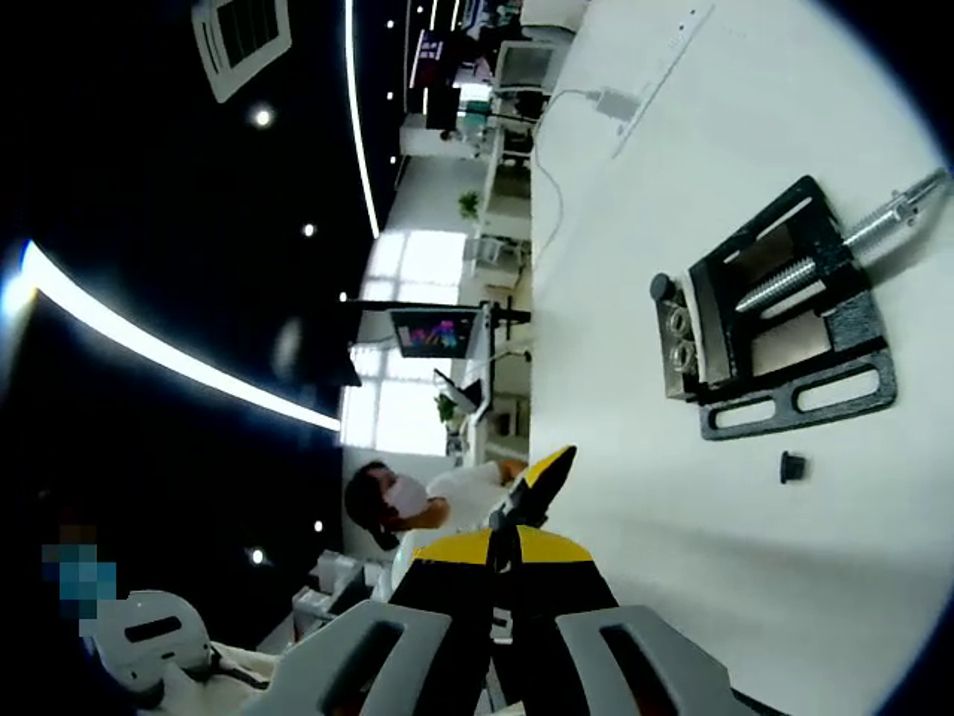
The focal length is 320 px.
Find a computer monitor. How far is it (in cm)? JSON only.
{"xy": [428, 331], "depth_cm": 89.6}
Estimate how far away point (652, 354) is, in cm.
28.1
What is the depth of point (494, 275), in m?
4.528
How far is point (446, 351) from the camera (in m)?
1.038
